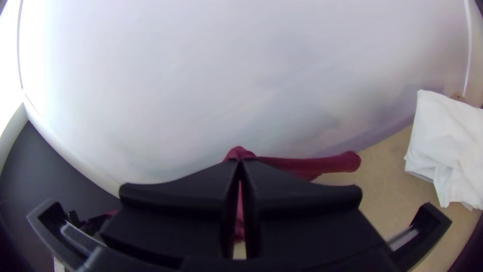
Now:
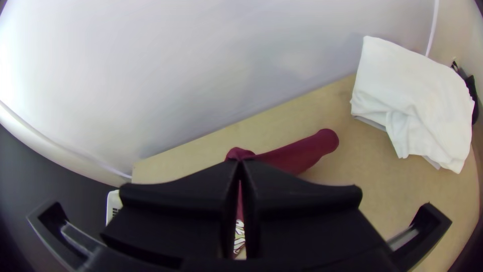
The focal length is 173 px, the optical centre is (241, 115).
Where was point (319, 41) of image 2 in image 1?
[377, 96]
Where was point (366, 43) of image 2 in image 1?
[420, 98]
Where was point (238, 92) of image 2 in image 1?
[298, 146]
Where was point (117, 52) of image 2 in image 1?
[179, 96]
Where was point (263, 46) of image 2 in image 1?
[328, 103]
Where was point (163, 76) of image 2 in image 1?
[225, 126]
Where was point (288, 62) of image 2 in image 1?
[348, 118]
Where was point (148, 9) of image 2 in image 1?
[218, 58]
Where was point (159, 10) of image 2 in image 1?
[230, 61]
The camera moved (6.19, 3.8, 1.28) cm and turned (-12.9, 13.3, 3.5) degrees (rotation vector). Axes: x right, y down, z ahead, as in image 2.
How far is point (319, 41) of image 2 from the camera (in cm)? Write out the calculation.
Match in image 1: (377, 96)
Lens distortion: too large to triangulate
Depth: about 38.6 cm
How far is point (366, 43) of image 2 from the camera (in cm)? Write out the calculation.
Match in image 1: (420, 98)
Lens distortion: too large to triangulate
Depth: about 27.7 cm
